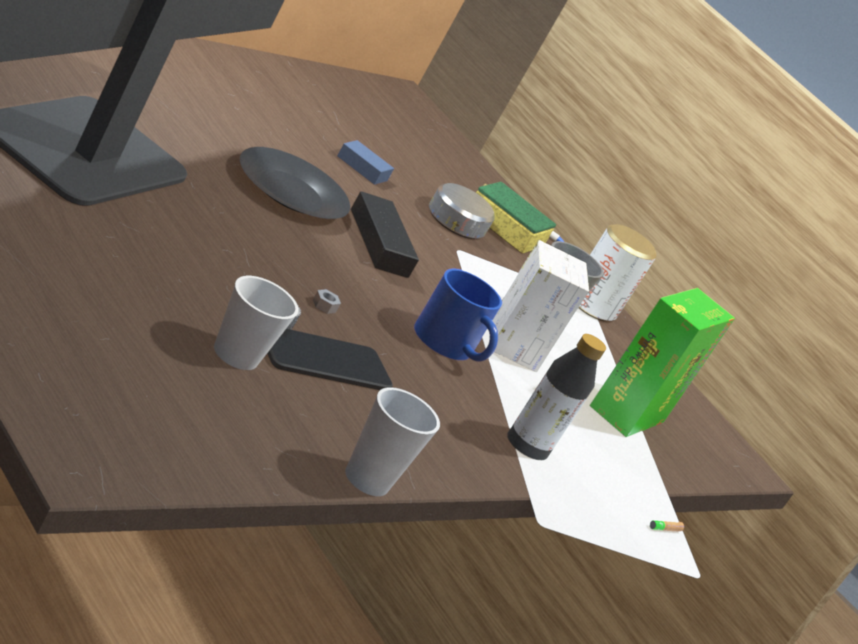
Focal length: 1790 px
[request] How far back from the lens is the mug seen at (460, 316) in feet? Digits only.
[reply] 6.6
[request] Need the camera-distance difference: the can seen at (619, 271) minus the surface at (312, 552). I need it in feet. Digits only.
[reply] -2.9
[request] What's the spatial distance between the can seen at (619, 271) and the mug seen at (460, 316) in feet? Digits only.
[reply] 1.2
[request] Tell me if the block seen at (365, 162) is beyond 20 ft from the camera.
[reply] no
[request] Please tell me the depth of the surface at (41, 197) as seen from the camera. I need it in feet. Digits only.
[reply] 6.2
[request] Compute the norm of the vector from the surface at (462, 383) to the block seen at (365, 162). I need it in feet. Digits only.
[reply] 1.5
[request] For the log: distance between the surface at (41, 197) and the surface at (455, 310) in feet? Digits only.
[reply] 1.6
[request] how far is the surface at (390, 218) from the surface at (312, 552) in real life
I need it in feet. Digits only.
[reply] 3.7
